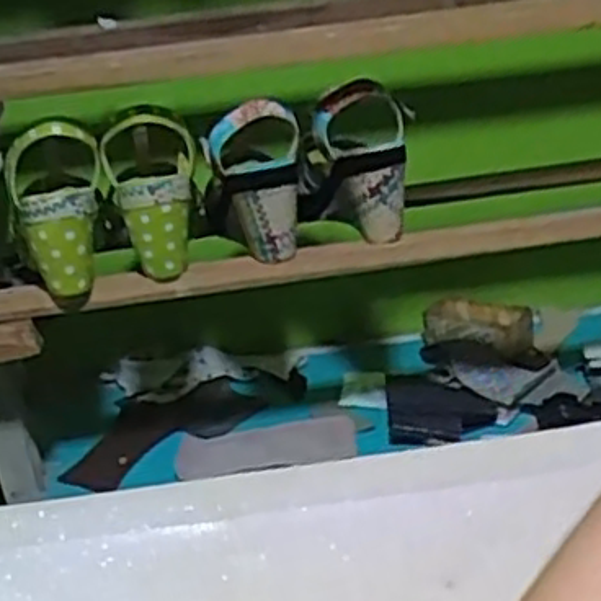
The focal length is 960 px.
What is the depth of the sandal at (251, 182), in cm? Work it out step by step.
Endpoints: (263, 98), (263, 263)
Physical size ≈ 14.3 cm
Apparent size = 263 − 98 = 165 px
Depth = focal length × physical size ÷ apparent size = 960 × 14.3 ÷ 165 = 83.2 cm
